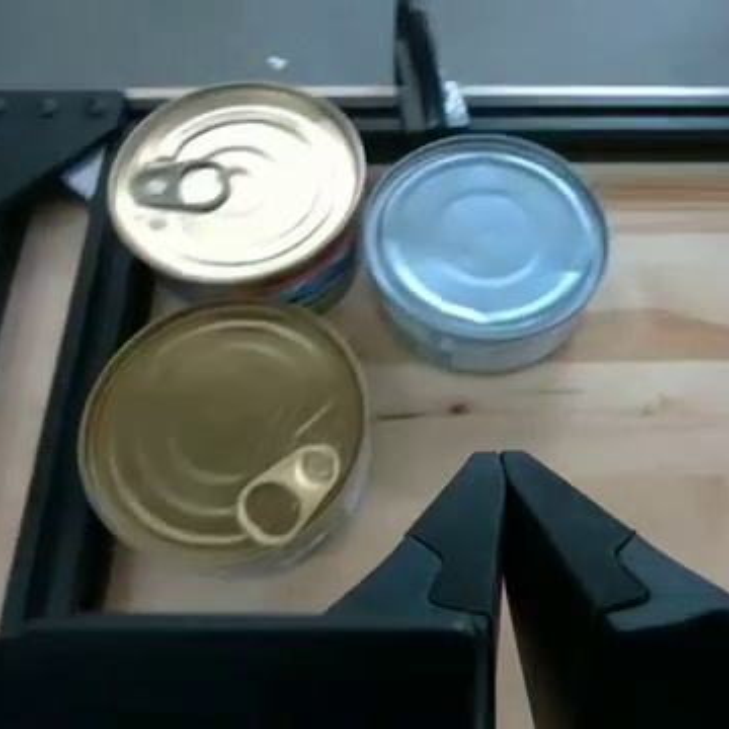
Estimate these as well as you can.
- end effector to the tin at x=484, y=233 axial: 14 cm
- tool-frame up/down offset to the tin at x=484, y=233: 2 cm up
